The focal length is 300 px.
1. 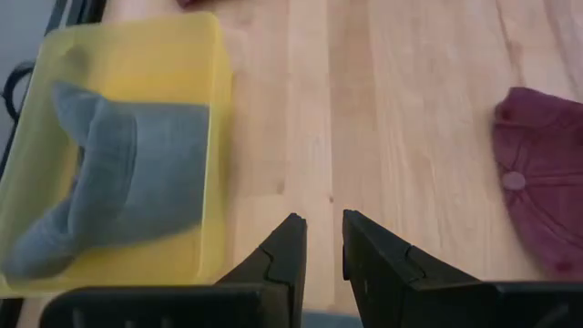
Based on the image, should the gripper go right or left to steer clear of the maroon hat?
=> left
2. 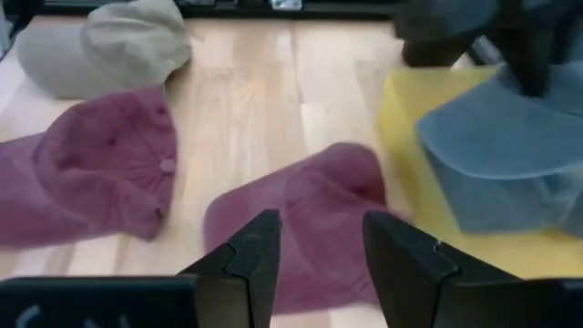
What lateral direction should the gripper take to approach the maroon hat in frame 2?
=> left
